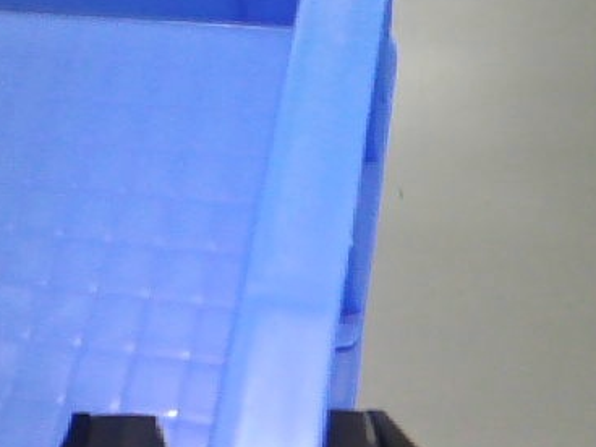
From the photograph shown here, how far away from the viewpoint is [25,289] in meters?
0.282

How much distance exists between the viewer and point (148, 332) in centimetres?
29.1

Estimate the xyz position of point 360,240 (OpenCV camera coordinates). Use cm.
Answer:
(1.7, 0.5, 22.8)

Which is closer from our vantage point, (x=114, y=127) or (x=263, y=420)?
(x=263, y=420)

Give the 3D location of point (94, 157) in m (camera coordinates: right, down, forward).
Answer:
(-0.083, -0.027, 0.320)

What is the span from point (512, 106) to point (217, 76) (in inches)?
49.47

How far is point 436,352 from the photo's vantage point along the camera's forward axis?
1.256 metres

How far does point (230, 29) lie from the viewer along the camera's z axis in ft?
1.156

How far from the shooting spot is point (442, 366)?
124.4 cm

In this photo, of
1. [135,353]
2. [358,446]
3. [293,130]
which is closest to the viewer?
[358,446]

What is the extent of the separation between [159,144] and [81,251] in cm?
5.9

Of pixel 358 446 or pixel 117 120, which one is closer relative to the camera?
pixel 358 446

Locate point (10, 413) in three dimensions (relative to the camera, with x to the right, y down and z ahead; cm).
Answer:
(-9.7, 6.4, 25.9)

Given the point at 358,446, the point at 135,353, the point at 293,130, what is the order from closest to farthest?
the point at 358,446 < the point at 293,130 < the point at 135,353

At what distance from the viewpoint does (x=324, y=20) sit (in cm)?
17.5

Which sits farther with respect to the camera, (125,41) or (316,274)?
(125,41)

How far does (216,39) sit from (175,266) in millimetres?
109

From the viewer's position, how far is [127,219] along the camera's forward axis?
0.306 meters

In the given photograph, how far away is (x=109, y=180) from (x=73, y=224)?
0.081 feet

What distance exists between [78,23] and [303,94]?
0.227 metres

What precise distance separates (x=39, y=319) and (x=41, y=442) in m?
0.044

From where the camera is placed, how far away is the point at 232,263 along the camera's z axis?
1.013 ft

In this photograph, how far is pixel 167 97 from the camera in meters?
0.337
